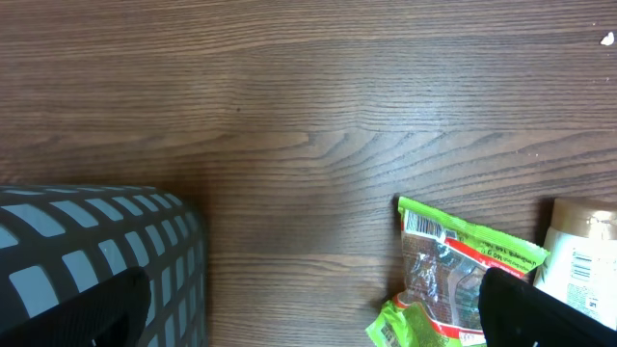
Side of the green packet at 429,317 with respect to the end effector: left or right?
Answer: right
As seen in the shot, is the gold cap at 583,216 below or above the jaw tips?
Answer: above
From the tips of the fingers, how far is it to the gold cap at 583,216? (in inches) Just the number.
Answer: 11.3
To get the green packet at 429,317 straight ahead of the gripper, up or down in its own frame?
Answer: down
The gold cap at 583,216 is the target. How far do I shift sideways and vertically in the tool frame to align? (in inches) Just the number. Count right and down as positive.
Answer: (9.1, 3.0)
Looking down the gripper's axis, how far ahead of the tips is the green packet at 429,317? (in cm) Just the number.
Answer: 11.5
